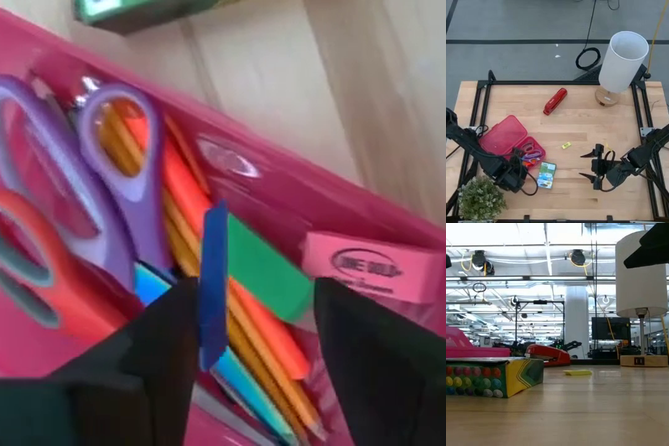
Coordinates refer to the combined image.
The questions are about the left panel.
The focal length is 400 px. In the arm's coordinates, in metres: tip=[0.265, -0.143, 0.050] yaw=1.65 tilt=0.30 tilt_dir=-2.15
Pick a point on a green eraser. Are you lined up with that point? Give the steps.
Green eraser: at (270, 270)
Where the gripper would land: (277, 259)
Gap right in the picture ≈ -0.002 m
Gap up in the picture ≈ -0.004 m
Picture right, in the arm's axes = (cos(yaw), sin(yaw)) = (cos(1.65), sin(1.65)) = (-0.079, 0.997)
Picture up, in the arm's axes = (-sin(yaw), cos(yaw)) = (-0.997, -0.079)
Move = gap right * picture right + gap up * picture up = -0.002 * (-0.079, 0.997) + (-0.004) * (-0.997, -0.079) = (0.004, -0.002) m
Goal = tip + move = (0.265, -0.143) + (0.004, -0.002) = (0.269, -0.145) m
Length of the move = sqrt(0.004^2 + (-0.002)^2) = 0.004 m
Lined up (within 0.02 m)? 0.004 < 0.02, so yes
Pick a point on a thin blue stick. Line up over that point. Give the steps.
Thin blue stick: at (214, 279)
Where the gripper would land: (277, 259)
Gap right in the picture ≈ -0.010 m
Gap up in the picture ≈ 0.007 m, after correcting for the viewing angle (in raw pixels, the point is below the landing spot)
Picture right, in the arm's axes = (cos(yaw), sin(yaw)) = (cos(1.65), sin(1.65)) = (-0.079, 0.997)
Picture up, in the arm's axes = (-sin(yaw), cos(yaw)) = (-0.997, -0.079)
Move = gap right * picture right + gap up * picture up = -0.010 * (-0.079, 0.997) + 0.007 * (-0.997, -0.079) = (-0.006, -0.011) m
Goal = tip + move = (0.265, -0.143) + (-0.006, -0.011) = (0.259, -0.154) m
Length of the move = sqrt((-0.006)^2 + (-0.011)^2) = 0.013 m
Lined up already (within 0.02 m)? 0.013 < 0.02, so yes
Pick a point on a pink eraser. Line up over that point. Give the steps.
Pink eraser: at (369, 263)
Where the gripper would land: (277, 259)
Gap right in the picture ≈ 0.033 m
Gap up in the picture ≈ -0.001 m
Picture right, in the arm's axes = (cos(yaw), sin(yaw)) = (cos(1.65), sin(1.65)) = (-0.079, 0.997)
Picture up, in the arm's axes = (-sin(yaw), cos(yaw)) = (-0.997, -0.079)
Move = gap right * picture right + gap up * picture up = 0.033 * (-0.079, 0.997) + (-0.001) * (-0.997, -0.079) = (-0.002, 0.033) m
Goal = tip + move = (0.265, -0.143) + (-0.002, 0.033) = (0.263, -0.110) m
Length of the move = sqrt((-0.002)^2 + 0.033^2) = 0.033 m
Lined up already (within 0.02 m)? 0.033 >= 0.02, so no
